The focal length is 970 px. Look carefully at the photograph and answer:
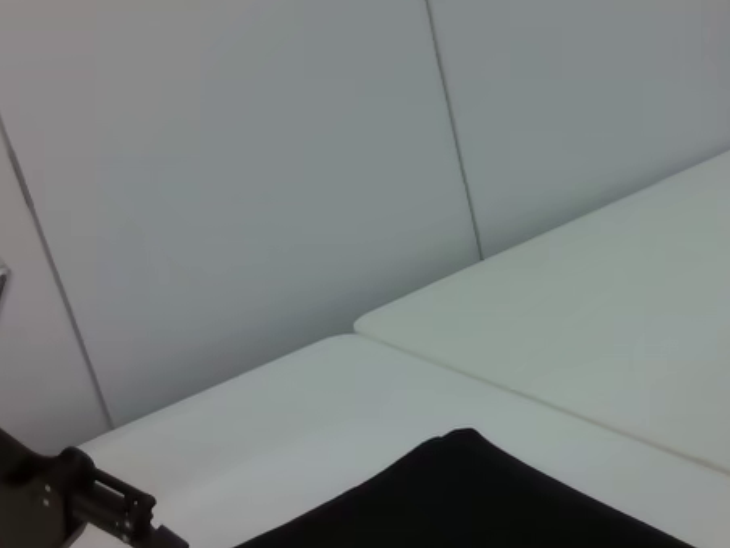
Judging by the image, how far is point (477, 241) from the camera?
1.003 m

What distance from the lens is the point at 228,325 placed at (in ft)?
2.947

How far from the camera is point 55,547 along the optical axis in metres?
0.500

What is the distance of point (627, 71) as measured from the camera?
1.041 m

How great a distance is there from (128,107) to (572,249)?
428 millimetres

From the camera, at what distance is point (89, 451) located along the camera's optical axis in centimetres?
76.7

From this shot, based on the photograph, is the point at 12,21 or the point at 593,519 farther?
the point at 12,21

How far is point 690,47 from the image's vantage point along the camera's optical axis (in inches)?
42.27

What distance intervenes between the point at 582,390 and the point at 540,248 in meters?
0.332

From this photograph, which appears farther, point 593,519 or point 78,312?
point 78,312

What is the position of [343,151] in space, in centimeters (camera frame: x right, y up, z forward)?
(-2.0, 11.4, 91.1)

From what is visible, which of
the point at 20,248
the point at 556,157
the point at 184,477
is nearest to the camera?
the point at 184,477

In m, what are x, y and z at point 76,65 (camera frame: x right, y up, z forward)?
(-0.227, 0.165, 0.790)

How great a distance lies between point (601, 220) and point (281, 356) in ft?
1.168

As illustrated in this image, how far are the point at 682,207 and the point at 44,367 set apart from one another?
2.030 feet

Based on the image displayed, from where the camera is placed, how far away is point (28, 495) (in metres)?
0.496

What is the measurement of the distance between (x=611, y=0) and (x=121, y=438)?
2.133 ft

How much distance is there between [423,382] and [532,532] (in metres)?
0.237

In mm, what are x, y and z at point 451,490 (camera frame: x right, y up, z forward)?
(49, -123, 558)

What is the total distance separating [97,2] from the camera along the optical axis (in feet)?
2.581

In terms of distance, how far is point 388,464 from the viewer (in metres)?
0.622

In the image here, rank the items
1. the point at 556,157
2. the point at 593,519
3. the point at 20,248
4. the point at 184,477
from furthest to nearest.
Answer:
the point at 556,157 → the point at 20,248 → the point at 184,477 → the point at 593,519

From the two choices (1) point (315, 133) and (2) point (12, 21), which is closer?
(2) point (12, 21)
